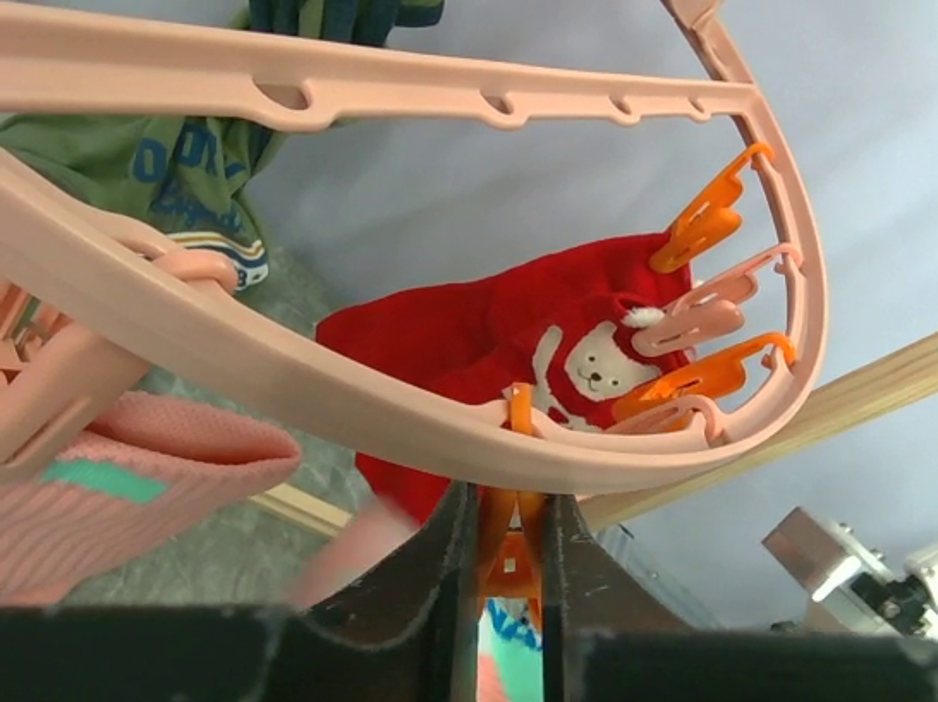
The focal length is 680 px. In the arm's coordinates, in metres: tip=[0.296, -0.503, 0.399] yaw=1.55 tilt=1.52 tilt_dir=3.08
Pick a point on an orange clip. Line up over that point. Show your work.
Orange clip: pixel (708, 222)
Where the gripper would land: (520, 496)
Gap right in the picture ≈ 0.101 m
Gap up in the picture ≈ 0.180 m
Picture right, in the arm's axes = (cos(yaw), sin(yaw)) = (cos(1.55), sin(1.55)) = (0.021, 1.000)
Picture up, in the arm's axes = (-sin(yaw), cos(yaw)) = (-1.000, 0.021)
Move = gap right × picture right + gap up × picture up = 0.101 × (0.021, 1.000) + 0.180 × (-1.000, 0.021) = (-0.178, 0.105) m
Target = tip + move = (0.296, -0.503) + (-0.178, 0.105) = (0.118, -0.398) m
Length of the move = √((-0.178)² + 0.105²) = 0.207 m
Lined up before the move (within 0.02 m)? 0.207 ≥ 0.02, so no
